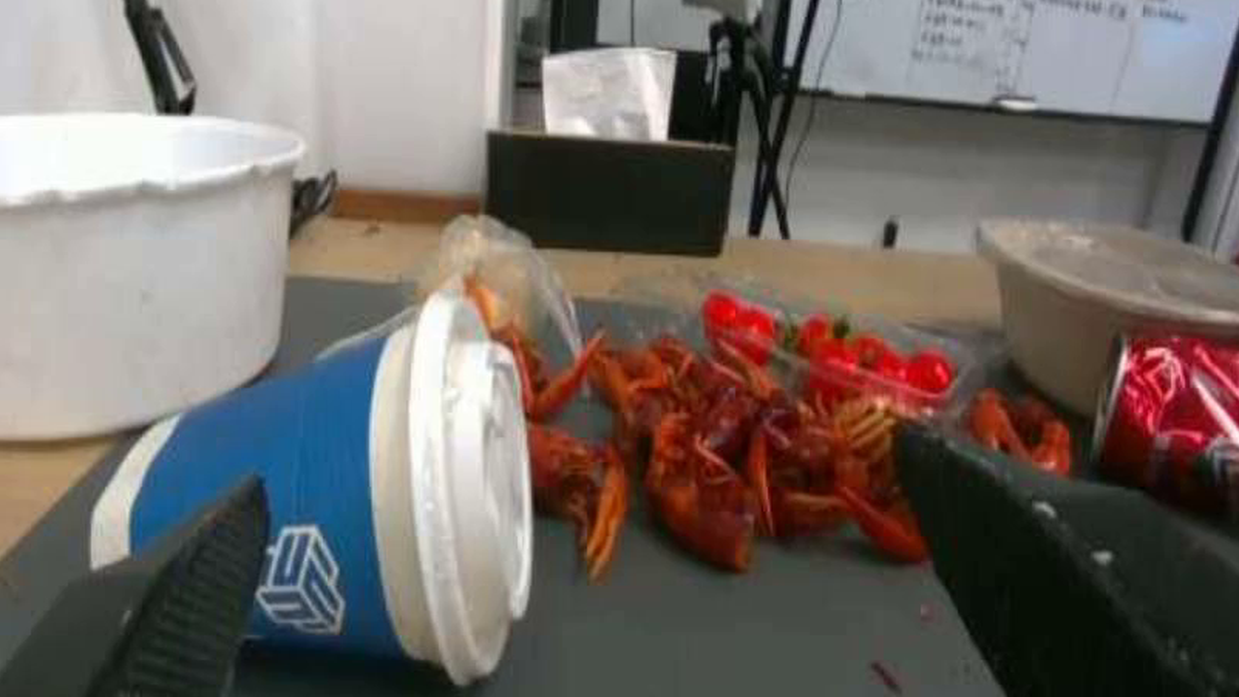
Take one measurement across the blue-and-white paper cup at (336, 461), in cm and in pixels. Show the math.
Actual span ≈ 12.7 cm
Endpoints: (156, 422), (531, 503)
Apparent span = √((531 − 156)² + (503 − 422)²) = 384 px
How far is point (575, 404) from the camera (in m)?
0.409
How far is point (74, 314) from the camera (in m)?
0.318
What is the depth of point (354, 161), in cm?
74.6
